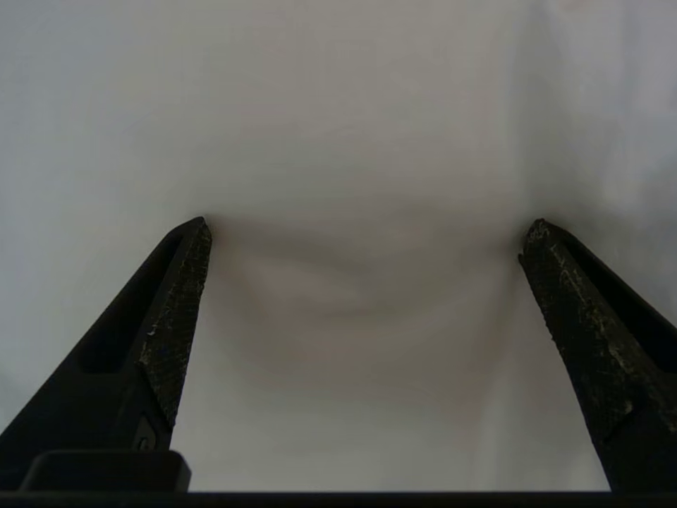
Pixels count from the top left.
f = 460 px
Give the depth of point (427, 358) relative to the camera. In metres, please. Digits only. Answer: 0.155
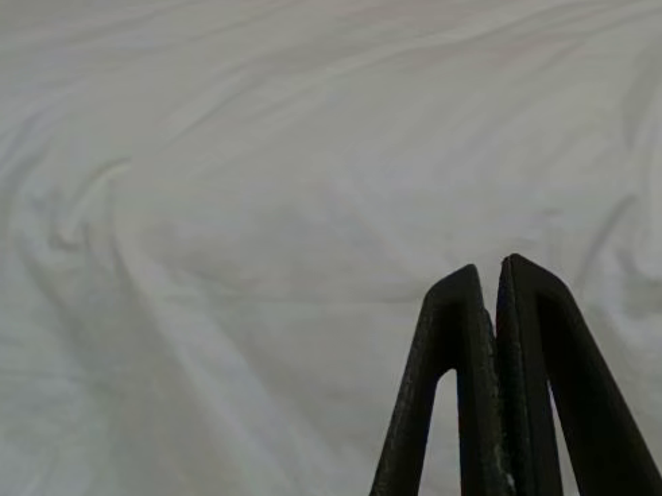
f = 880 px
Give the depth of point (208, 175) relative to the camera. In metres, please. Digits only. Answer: 0.517
